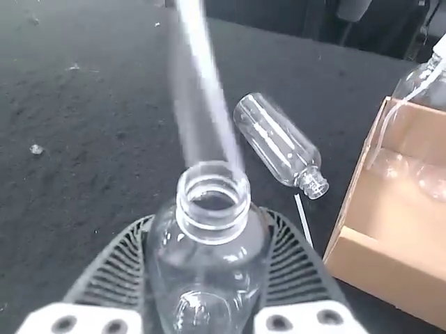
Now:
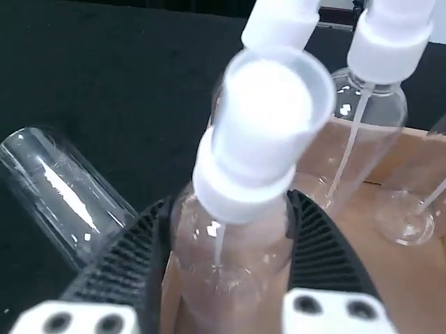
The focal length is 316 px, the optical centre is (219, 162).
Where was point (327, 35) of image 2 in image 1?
out of view
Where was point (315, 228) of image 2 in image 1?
on the gripper
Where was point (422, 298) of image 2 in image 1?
out of view
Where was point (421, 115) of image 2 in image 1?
out of view
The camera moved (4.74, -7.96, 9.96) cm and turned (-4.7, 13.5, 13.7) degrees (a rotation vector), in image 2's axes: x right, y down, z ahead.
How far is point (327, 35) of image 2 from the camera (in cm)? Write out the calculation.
In image 1: out of view, so can't triangulate
Depth by eye: about 29.7 cm
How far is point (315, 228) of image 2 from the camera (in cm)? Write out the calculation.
In image 1: it moves with the camera, so can't triangulate
Depth by eye: about 10.5 cm
